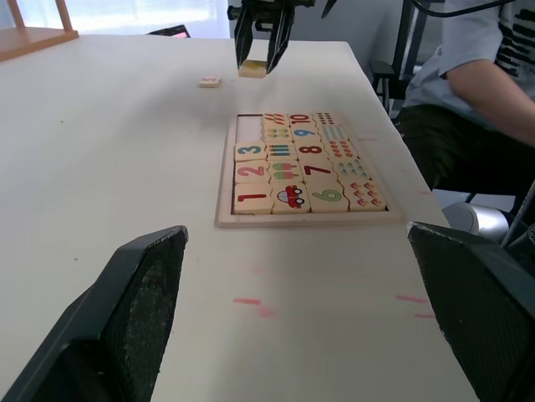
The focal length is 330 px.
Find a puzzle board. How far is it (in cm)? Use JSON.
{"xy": [296, 171], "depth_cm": 27.6}
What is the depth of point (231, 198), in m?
0.246
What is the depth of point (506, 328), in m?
0.062
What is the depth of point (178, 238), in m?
0.093
